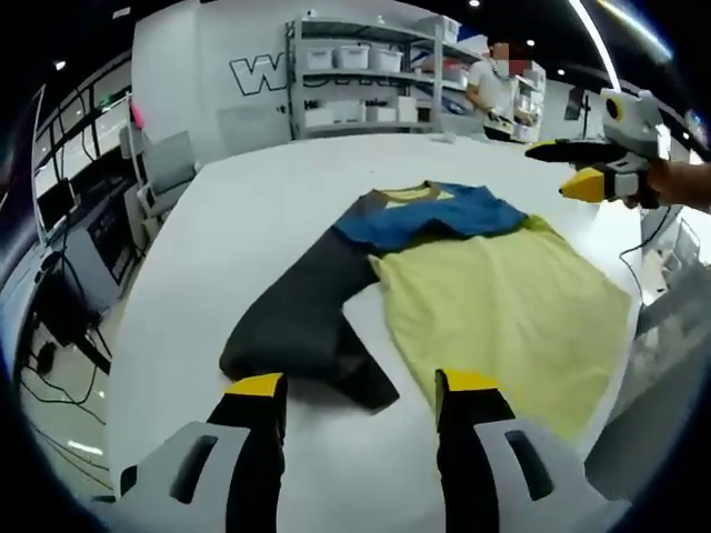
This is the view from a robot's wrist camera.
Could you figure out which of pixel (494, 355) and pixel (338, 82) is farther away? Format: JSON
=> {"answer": "pixel (338, 82)"}
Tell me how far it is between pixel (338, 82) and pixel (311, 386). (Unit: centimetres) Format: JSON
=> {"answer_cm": 290.1}
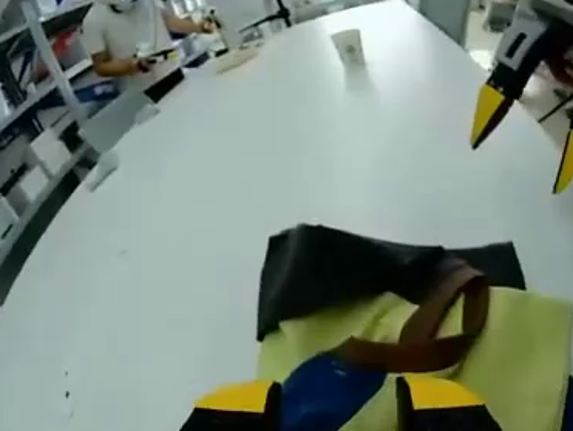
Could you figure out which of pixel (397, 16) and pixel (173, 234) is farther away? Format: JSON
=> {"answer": "pixel (397, 16)"}
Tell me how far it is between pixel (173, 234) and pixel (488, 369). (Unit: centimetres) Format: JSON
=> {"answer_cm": 39.6}
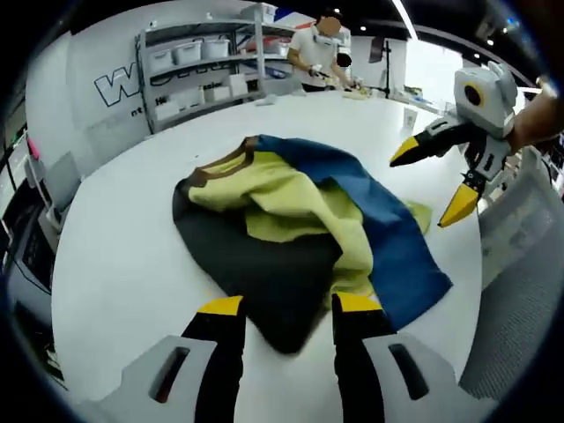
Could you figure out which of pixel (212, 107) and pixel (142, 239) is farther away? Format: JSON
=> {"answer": "pixel (212, 107)"}
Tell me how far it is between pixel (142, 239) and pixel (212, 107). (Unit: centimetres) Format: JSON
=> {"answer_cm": 261.9}
